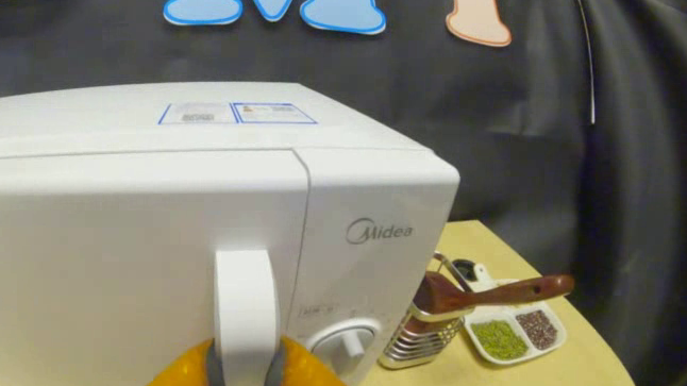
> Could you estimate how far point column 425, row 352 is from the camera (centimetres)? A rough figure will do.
32 cm
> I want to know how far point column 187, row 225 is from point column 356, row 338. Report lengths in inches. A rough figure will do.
5 in
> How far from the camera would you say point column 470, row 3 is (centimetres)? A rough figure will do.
55 cm
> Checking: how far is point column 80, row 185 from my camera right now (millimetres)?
92 mm
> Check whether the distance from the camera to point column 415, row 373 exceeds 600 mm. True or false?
False
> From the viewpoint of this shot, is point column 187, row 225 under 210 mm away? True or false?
True
